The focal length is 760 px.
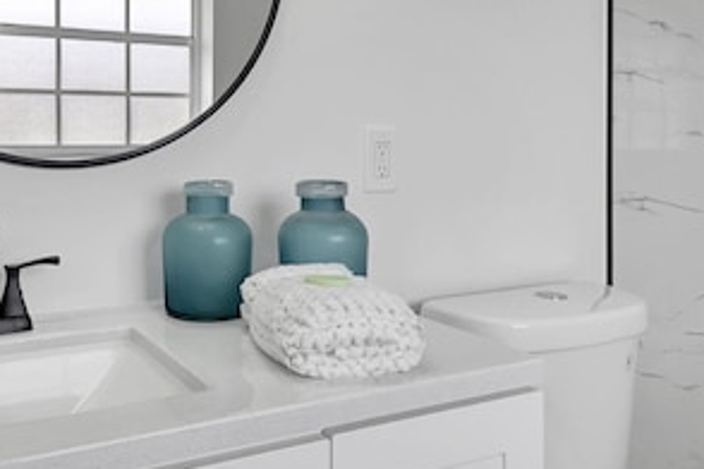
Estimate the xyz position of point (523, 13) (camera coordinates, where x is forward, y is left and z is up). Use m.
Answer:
(1.63, -0.36, 0.47)

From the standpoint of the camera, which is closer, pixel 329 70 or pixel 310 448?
pixel 310 448

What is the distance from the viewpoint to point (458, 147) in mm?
1553

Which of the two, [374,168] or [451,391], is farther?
[374,168]

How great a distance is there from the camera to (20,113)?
3.47ft

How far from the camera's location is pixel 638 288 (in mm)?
1882

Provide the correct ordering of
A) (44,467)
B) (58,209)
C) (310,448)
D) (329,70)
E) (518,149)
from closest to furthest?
1. (44,467)
2. (310,448)
3. (58,209)
4. (329,70)
5. (518,149)

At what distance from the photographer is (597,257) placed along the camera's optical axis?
1.82 meters

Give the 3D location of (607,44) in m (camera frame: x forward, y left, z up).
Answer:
(1.78, -0.57, 0.44)

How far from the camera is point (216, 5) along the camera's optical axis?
120 cm

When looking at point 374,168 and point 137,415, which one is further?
point 374,168

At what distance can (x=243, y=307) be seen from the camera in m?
1.09

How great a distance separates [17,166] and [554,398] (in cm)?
95

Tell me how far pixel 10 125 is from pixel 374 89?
664mm

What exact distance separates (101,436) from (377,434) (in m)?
0.32

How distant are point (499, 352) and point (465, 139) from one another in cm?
59

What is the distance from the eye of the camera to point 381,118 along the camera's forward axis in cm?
144

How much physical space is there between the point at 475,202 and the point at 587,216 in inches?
13.4

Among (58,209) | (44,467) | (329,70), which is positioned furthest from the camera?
(329,70)

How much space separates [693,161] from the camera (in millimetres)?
1968

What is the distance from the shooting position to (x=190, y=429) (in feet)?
2.51

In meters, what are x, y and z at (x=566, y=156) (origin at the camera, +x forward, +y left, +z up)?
(1.74, -0.46, 0.18)

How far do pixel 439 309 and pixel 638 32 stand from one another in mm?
883
